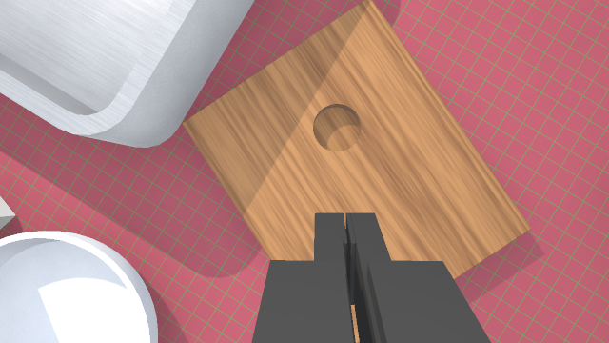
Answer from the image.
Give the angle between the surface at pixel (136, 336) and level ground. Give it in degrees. 0
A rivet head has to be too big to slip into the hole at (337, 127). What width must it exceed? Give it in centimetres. 2.5
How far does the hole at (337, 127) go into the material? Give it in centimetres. 0.8
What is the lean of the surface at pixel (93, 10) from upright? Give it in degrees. 90
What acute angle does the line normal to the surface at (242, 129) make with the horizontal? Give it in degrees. 90
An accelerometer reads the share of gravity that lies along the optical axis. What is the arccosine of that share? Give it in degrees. 3
